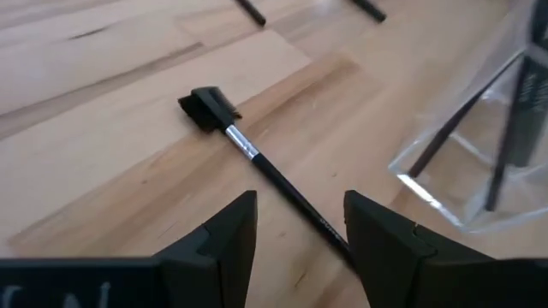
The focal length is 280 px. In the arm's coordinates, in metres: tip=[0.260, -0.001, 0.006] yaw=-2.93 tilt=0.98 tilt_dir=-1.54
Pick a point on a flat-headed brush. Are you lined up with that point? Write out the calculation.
Flat-headed brush: at (256, 162)
Going straight down, the gripper lands at: (287, 222)
Error right in the image ≈ -0.015 m
Error up in the image ≈ 0.028 m
Image right, in the arm's axes = (cos(yaw), sin(yaw)) = (cos(-2.93), sin(-2.93)) = (-0.978, -0.210)
Image up, in the arm's axes = (-sin(yaw), cos(yaw)) = (0.210, -0.978)
Move = error right * image right + error up * image up = -0.015 * (-0.978, -0.210) + 0.028 * (0.210, -0.978) = (0.021, -0.024) m
Goal = tip + move = (0.260, -0.001) + (0.021, -0.024) = (0.281, -0.025) m
Length of the move = sqrt(0.021^2 + (-0.024)^2) = 0.032 m
Lined up (within 0.02 m)? 0.032 >= 0.02, so no
